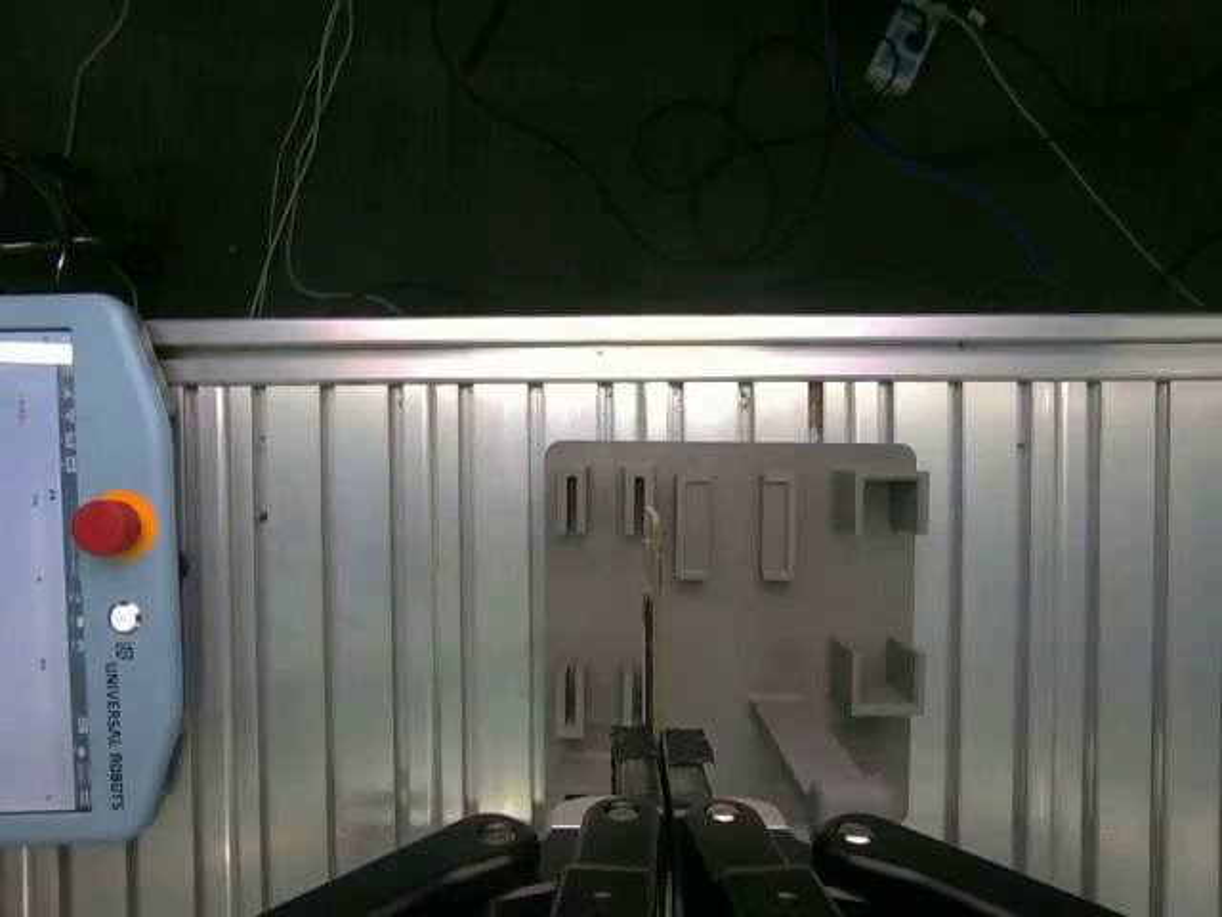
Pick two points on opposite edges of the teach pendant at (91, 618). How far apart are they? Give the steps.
Actual size ≈ 29.3 cm
Edges: (91, 295), (91, 841)
Size in the image = 841 - 295 = 546 px
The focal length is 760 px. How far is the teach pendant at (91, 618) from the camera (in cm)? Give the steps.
Depth = focal length * actual size / size in the image = 760 * 29.3 / 546 = 40.8 cm
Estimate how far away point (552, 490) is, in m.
0.42
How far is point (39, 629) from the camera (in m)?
0.41
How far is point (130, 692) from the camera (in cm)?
40.1
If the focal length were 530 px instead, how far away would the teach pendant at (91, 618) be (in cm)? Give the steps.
Depth = focal length * actual size / size in the image = 530 * 29.3 / 546 = 28.4 cm
